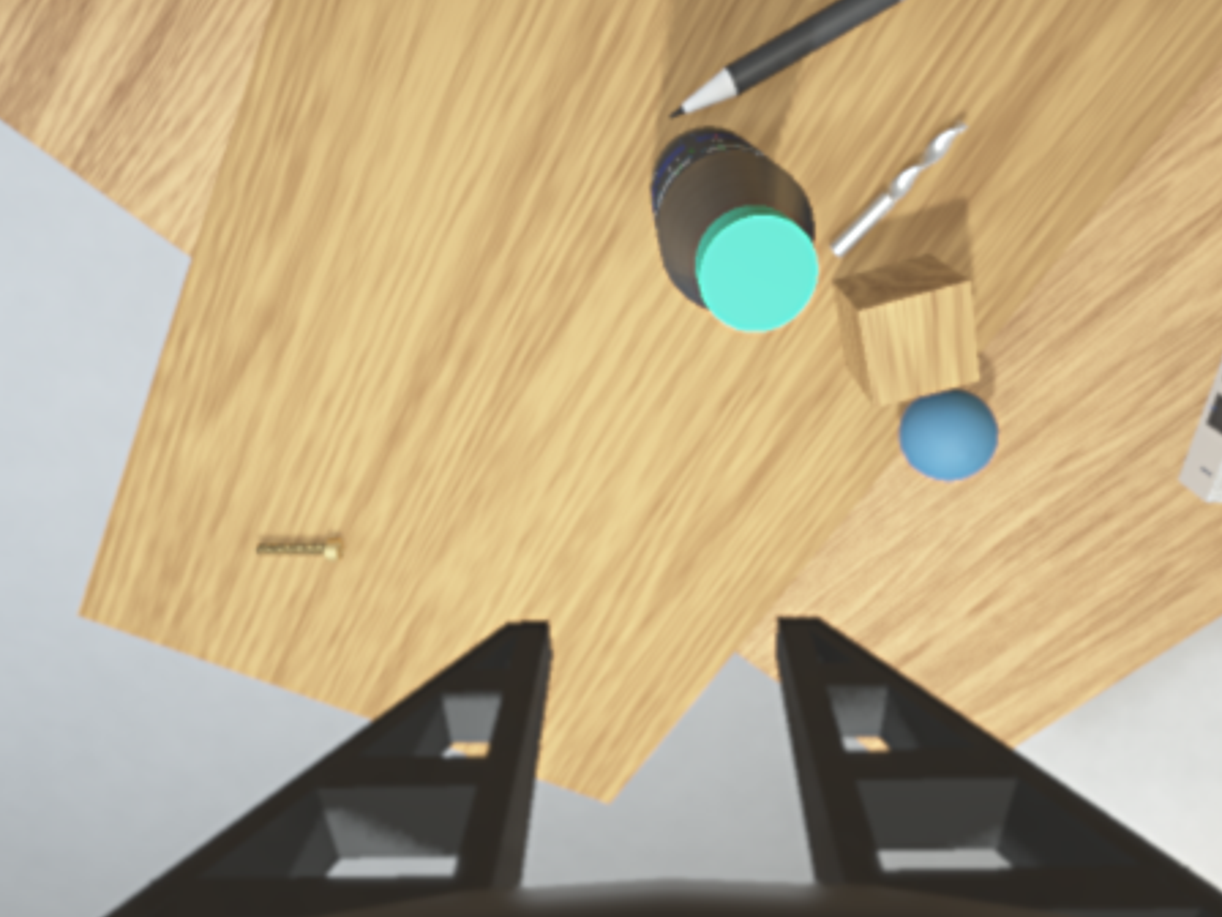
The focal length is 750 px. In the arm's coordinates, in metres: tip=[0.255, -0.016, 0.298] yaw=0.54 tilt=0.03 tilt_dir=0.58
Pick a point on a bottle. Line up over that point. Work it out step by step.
Bottle: pixel (746, 244)
Spot straight below the gripper: (635, 217)
Error right in the image: about 0.026 m
Error up in the image: about 0.020 m (measured parallel to the ground, though from here the point appears below the landing spot)
Image right, in the arm's axes = (cos(yaw), sin(yaw)) = (cos(0.54), sin(0.54)) = (0.858, 0.514)
Image up, in the arm's axes = (-sin(yaw), cos(yaw)) = (-0.514, 0.858)
Move = error right * image right + error up * image up = 0.026 * (0.858, 0.514) + 0.020 * (-0.514, 0.858) = (0.012, 0.031) m
New position = tip + move = (0.255, -0.016) + (0.012, 0.031) = (0.267, 0.015) m
Length of the move = sqrt(0.012^2 + 0.031^2) = 0.033 m
Lined up before the move (within 0.02 m)? 0.033 >= 0.02, so no
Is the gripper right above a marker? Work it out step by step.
Marker: pixel (811, 34)
Spot straight below the gripper: (635, 217)
Error right in the image: about 0.067 m
Error up in the image: about 0.066 m
Image right, in the arm's axes = (cos(yaw), sin(yaw)) = (cos(0.54), sin(0.54)) = (0.858, 0.514)
Image up, in the arm's axes = (-sin(yaw), cos(yaw)) = (-0.514, 0.858)
Move = error right * image right + error up * image up = 0.067 * (0.858, 0.514) + 0.066 * (-0.514, 0.858) = (0.024, 0.091) m
New position = tip + move = (0.255, -0.016) + (0.024, 0.091) = (0.279, 0.075) m
Length of the move = sqrt(0.024^2 + 0.091^2) = 0.094 m
Lined up (within 0.02 m)? 0.094 >= 0.02, so no
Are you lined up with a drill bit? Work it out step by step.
Drill bit: pixel (893, 192)
Spot straight below the gripper: (635, 217)
Error right in the image: about 0.105 m
Error up in the image: about 0.008 m
Image right, in the arm's axes = (cos(yaw), sin(yaw)) = (cos(0.54), sin(0.54)) = (0.858, 0.514)
Image up, in the arm's axes = (-sin(yaw), cos(yaw)) = (-0.514, 0.858)
Move = error right * image right + error up * image up = 0.105 * (0.858, 0.514) + 0.008 * (-0.514, 0.858) = (0.086, 0.061) m
New position = tip + move = (0.255, -0.016) + (0.086, 0.061) = (0.341, 0.045) m
Length of the move = sqrt(0.086^2 + 0.061^2) = 0.105 m
Lined up (within 0.02 m)? 0.105 >= 0.02, so no
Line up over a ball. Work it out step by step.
Ball: pixel (947, 435)
Spot straight below the gripper: (635, 217)
Error right in the image: about 0.131 m
Error up in the image: about -0.088 m
Image right, in the arm's axes = (cos(yaw), sin(yaw)) = (cos(0.54), sin(0.54)) = (0.858, 0.514)
Image up, in the arm's axes = (-sin(yaw), cos(yaw)) = (-0.514, 0.858)
Move = error right * image right + error up * image up = 0.131 * (0.858, 0.514) + (-0.088) * (-0.514, 0.858) = (0.158, -0.008) m
New position = tip + move = (0.255, -0.016) + (0.158, -0.008) = (0.413, -0.024) m
Length of the move = sqrt(0.158^2 + (-0.008)^2) = 0.158 m
Lined up before the move (within 0.02 m)? 0.158 >= 0.02, so no
